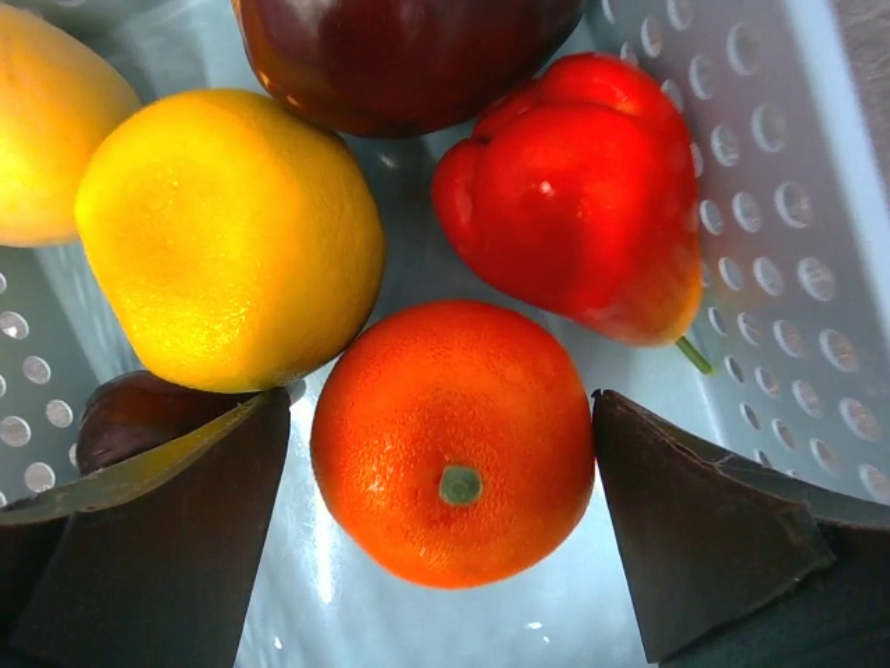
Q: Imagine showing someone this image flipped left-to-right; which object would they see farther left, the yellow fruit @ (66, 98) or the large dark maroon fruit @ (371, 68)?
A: the large dark maroon fruit
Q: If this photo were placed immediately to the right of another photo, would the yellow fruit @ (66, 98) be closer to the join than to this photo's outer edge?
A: yes
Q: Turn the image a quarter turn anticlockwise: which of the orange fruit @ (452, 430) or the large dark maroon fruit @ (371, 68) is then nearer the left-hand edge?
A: the large dark maroon fruit
